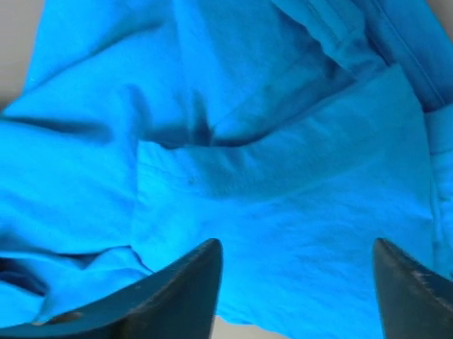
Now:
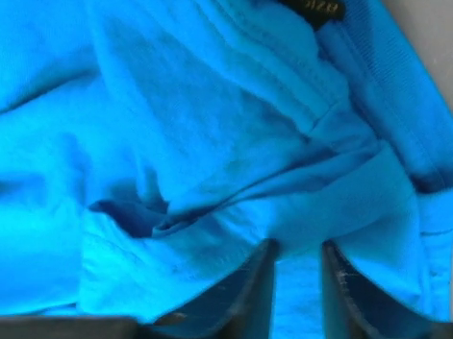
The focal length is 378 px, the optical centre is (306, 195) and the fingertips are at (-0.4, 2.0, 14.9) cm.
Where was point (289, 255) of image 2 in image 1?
[313, 182]
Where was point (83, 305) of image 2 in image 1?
[134, 237]
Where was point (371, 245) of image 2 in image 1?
[383, 166]
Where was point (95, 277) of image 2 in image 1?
[145, 207]
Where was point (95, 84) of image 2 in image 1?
[160, 30]
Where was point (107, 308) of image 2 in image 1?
[153, 236]
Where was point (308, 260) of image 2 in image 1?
[331, 192]
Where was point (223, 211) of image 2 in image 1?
[258, 143]
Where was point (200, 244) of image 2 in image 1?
[237, 167]
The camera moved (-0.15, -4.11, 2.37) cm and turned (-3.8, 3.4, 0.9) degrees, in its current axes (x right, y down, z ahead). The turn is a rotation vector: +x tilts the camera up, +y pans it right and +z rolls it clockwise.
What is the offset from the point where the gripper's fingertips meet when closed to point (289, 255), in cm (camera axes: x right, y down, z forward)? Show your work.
Match in image 1: (313, 182)
Lens distortion: small
With the camera's turn undone = (313, 182) rotated by (3.8, -3.4, -0.9) degrees = (290, 157)
Parallax in y = 157 − 255 = -98 px
Pixels from centre = 157 − 195 = -38 px
Depth = (focal length × move down − pixels from centre × move ahead) ÷ parallax = (378 × (-4.11) − (-38) × 2.37) ÷ (-98) = (-1553.58 − (-90.06)) ÷ (-98) = -1463.52 ÷ (-98) = 14.9 cm
Right of the camera = (x − centre x) × depth ÷ focal length = (289 − 306) × 14.9 ÷ 378 = -0.7 cm
Down from the camera = (y − centre y) × depth ÷ focal length = (255 − 195) × 14.9 ÷ 378 = 2.4 cm
Offset = (right, down, depth) − fingertips = (-0.7, 2.4, 14.9) − (-0.4, 2.0, 14.9) = (-0.3, 0.4, 0.0) cm
Between the fingers? yes
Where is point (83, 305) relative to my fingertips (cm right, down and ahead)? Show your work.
Match in image 1: (134, 237)
Lens distortion: small
With the camera's turn undone = (134, 237) rotated by (3.8, -3.4, -0.9) degrees = (108, 216)
Parallax in y = 216 − 305 = -89 px
Pixels from centre = 216 − 195 = 21 px
Depth = (focal length × move down − pixels from centre × move ahead) ÷ parallax = (378 × (-4.11) − 21 × 2.37) ÷ (-89) = (-1553.58 − 49.77) ÷ (-89) = -1603.35 ÷ (-89) = 18.0 cm
Right of the camera ≈ -10.8 cm
Down from the camera ≈ 5.3 cm
Offset = (right, down, depth) − fingertips = (-10.8, 5.3, 18.0) − (-0.4, 2.0, 14.9) = (-10.4, 3.3, 3.1) cm
Between the fingers? no
